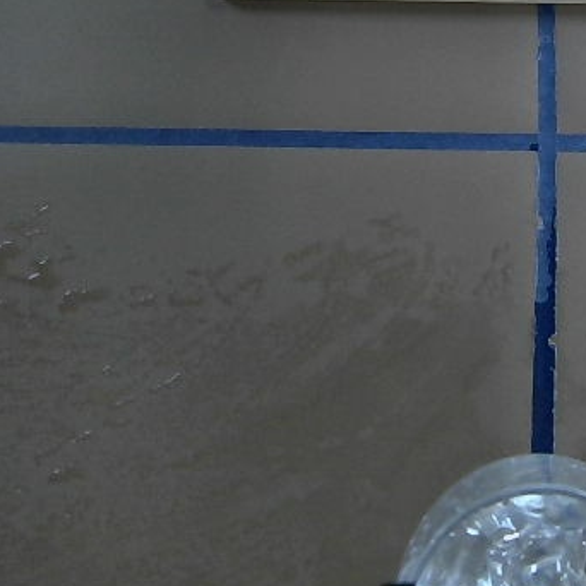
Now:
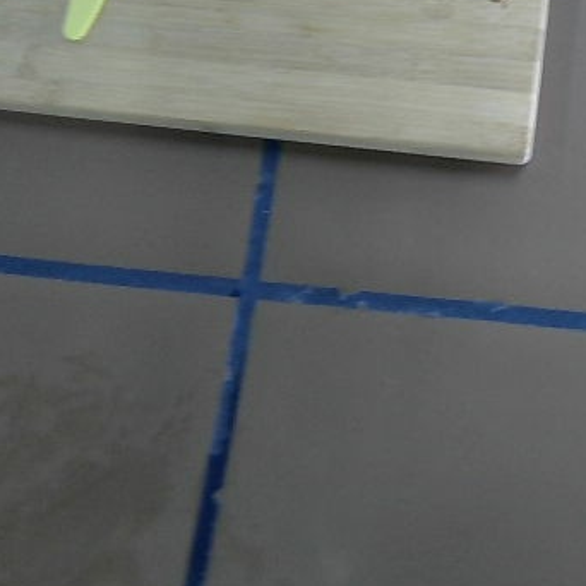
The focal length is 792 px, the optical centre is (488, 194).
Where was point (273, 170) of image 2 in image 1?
[550, 32]
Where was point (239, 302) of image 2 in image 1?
[540, 155]
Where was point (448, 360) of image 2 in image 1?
out of view
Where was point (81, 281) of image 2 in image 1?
[375, 149]
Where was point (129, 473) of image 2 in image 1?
[455, 328]
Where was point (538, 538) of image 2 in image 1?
out of view
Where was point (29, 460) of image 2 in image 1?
[348, 323]
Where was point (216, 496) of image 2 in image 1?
[550, 342]
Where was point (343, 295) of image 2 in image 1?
out of view
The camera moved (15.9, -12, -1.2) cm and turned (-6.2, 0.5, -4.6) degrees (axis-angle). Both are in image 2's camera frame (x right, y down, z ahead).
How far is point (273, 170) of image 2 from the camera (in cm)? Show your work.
In image 1: (550, 32)
Lens distortion: small
With the camera's turn undone = (550, 32) rotated by (6.2, -0.5, 4.6) degrees = (561, -54)
Shift in x = 561 - 273 = 288 px
Pixels from centre = 561 - 488 = 73 px
Depth = (focal length × move right - pixels from centre × move ahead) / shift = (792 × 15.9 - 73 × (-1.2)) / 288 = (12592.8 - (-87.6)) / 288 = 12680.4 / 288 = 44.0 cm
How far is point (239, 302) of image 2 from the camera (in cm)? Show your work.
In image 1: (540, 155)
Lens distortion: small
With the camera's turn undone = (540, 155) rotated by (6.2, -0.5, 4.6) degrees = (540, 73)
Shift in x = 540 - 239 = 301 px
Pixels from centre = 540 - 488 = 52 px
Depth = (focal length × move right - pixels from centre × move ahead) / shift = (792 × 15.9 - 52 × (-1.2)) / 301 = (12592.8 - (-62.4)) / 301 = 12655.2 / 301 = 42.0 cm
